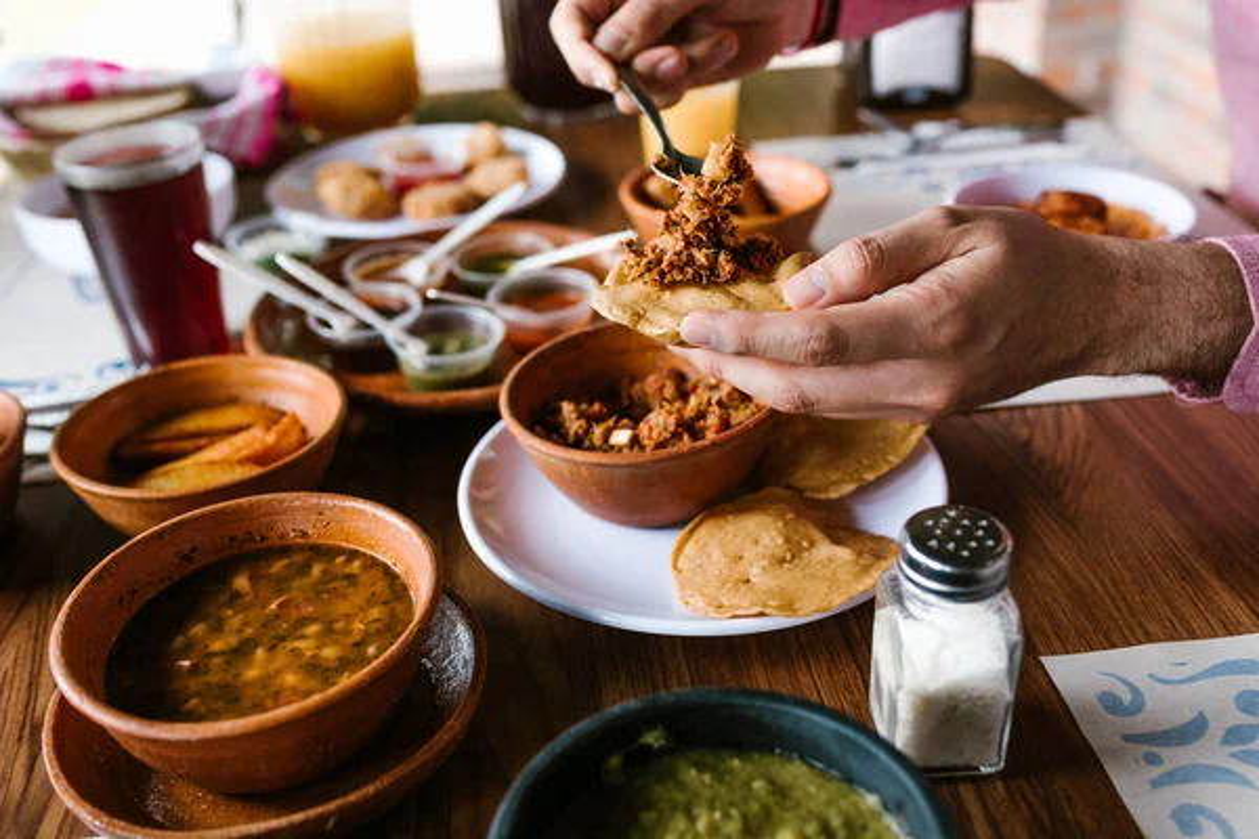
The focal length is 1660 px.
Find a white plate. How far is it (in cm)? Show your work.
Position in the image: (624, 552)
Edge pixels: (468, 540), (947, 498)
Size in pixels = √((947 − 468)² + (540 − 498)²) = 481 px
Real size ≈ 22.2 cm
Distance from the camera = focal length × real size / size in pixels = 1660 × 22.2 / 481 = 76.6 cm
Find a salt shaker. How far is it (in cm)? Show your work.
Position in the image: (947, 642)
Edge pixels: (945, 772), (951, 504)
Size in pixels = √((951 − 945)² + (772 − 504)²) = 268 px
Real size ≈ 10.0 cm
Distance from the camera = focal length × real size / size in pixels = 1660 × 10.0 / 268 = 61.9 cm
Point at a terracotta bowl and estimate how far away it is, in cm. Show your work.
Position in the image: (263, 733)
Edge pixels: (57, 686), (435, 594)
Size in pixels = √((435 − 57)² + (686 − 594)²) = 389 px
Real size ≈ 14.9 cm
Distance from the camera = focal length × real size / size in pixels = 1660 × 14.9 / 389 = 63.6 cm
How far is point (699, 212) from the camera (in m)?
0.74
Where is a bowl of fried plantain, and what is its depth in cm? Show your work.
Position in the image: (200, 437)
Edge pixels: (55, 468), (345, 405)
Size in pixels = √((345 − 55)² + (468 − 405)²) = 297 px
Real size ≈ 14.9 cm
Distance from the camera = focal length × real size / size in pixels = 1660 × 14.9 / 297 = 83.3 cm
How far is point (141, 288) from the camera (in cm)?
93.1
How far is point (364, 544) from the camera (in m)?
0.70
